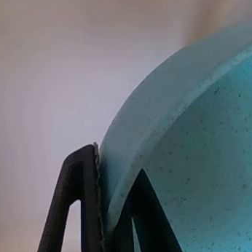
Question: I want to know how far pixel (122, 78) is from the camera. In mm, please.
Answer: 371 mm

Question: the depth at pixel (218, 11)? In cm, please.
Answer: 38.0 cm

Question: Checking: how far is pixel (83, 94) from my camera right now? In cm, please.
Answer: 36.1 cm

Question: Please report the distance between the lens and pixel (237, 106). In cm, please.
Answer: 16.5 cm

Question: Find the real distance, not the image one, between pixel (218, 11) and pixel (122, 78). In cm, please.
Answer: 8.6 cm

